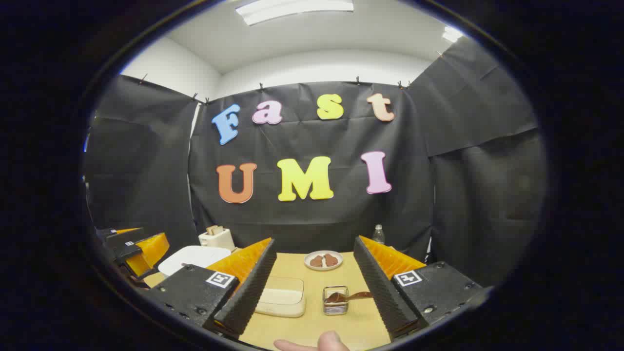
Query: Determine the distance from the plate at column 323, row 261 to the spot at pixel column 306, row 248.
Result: 243 millimeters
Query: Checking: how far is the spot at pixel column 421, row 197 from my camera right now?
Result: 909 millimeters
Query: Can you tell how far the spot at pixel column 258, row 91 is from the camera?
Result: 1085 millimeters
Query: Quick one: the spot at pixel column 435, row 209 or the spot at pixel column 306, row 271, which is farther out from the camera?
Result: the spot at pixel column 435, row 209
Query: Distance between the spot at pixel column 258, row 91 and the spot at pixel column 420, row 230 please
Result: 1796 millimeters
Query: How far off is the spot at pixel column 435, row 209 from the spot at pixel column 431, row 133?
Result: 627 millimeters
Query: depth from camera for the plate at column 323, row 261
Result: 724 millimeters
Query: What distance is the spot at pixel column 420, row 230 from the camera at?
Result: 886 millimeters
